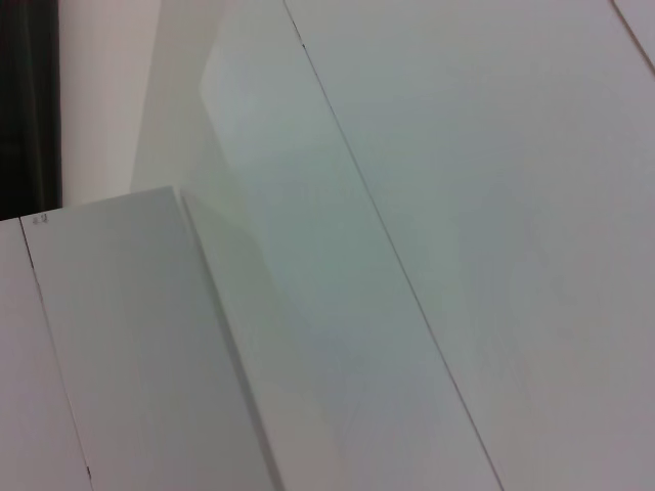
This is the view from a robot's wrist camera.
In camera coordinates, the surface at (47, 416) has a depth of 1.32 meters.
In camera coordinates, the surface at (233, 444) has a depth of 1.38 meters.
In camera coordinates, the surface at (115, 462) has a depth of 1.32 meters.
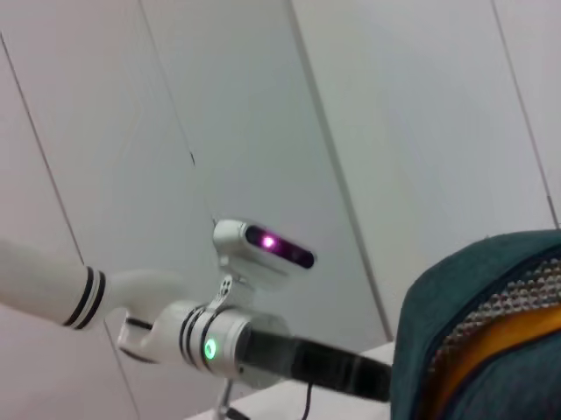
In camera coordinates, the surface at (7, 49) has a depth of 1.37 meters.
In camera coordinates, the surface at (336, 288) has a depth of 1.44 meters.
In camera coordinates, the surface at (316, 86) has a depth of 1.39 meters.
